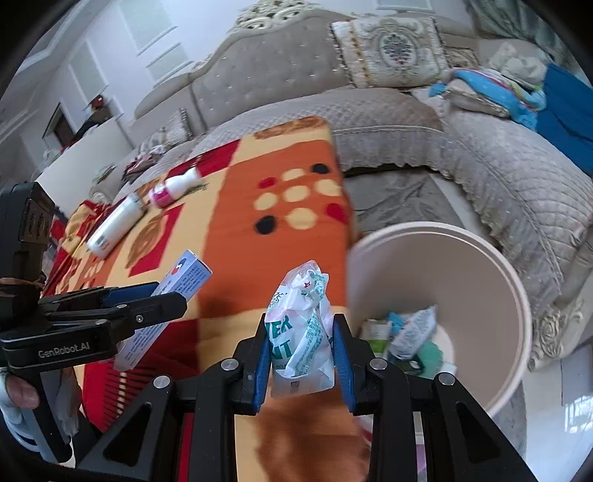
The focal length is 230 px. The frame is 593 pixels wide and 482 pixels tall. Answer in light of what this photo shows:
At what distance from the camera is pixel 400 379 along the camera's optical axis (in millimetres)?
66

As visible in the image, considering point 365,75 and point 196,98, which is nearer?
point 365,75

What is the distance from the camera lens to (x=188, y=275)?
0.494ft

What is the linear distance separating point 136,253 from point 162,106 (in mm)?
1834

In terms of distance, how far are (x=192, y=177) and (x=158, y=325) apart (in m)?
0.333

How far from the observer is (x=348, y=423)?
4.62 inches

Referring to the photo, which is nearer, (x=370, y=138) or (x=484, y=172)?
(x=484, y=172)

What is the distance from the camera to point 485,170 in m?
0.534

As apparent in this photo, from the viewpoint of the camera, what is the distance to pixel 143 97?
1.319m

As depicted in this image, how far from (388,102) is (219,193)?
919 millimetres

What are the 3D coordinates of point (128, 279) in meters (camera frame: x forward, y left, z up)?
(0.296, 0.277, -0.025)

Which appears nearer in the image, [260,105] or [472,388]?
[472,388]

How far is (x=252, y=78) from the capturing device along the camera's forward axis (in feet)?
3.672

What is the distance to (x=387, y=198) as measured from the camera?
933 mm

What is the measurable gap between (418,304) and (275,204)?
1.073ft

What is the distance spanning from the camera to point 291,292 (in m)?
0.101

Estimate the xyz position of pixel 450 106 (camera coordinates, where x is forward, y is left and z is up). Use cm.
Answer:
(66.6, -67.4, 69.5)
